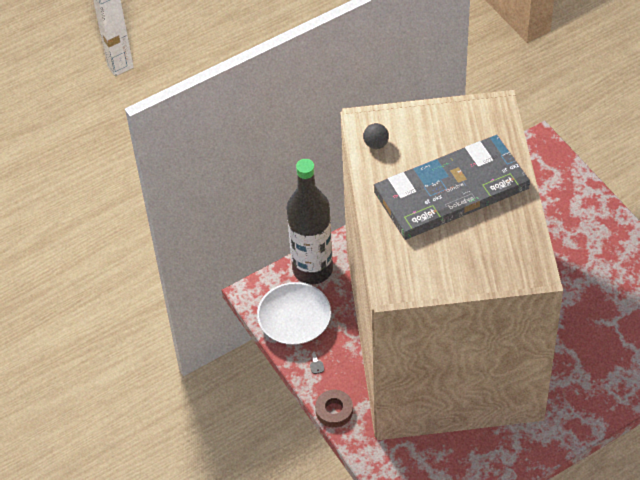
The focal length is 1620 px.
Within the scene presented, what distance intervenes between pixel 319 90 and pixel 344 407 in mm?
707

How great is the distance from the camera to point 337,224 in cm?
356.8

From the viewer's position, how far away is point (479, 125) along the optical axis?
2.666 m

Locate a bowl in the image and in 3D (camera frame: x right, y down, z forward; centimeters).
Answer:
(294, 313), at (-4.6, 13.3, 293.1)

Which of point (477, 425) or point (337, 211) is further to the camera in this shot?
point (337, 211)

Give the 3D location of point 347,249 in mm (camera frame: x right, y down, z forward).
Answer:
(51, 18, 2979)

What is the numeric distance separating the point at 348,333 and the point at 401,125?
43.4cm

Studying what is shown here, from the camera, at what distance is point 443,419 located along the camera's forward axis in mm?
2742

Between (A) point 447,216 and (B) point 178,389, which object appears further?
(B) point 178,389

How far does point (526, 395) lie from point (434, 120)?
485mm

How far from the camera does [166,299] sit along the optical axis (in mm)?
3420

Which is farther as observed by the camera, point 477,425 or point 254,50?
point 254,50

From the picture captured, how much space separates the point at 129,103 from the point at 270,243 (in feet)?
2.804

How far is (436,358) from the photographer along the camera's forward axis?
258.2 cm

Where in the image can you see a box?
(451, 186)

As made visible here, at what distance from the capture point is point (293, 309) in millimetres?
2936

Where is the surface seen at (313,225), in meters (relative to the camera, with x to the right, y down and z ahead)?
(-0.011, -0.025, 2.827)

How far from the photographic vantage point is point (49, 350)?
3.714m

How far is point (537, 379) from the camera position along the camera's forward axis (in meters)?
2.670
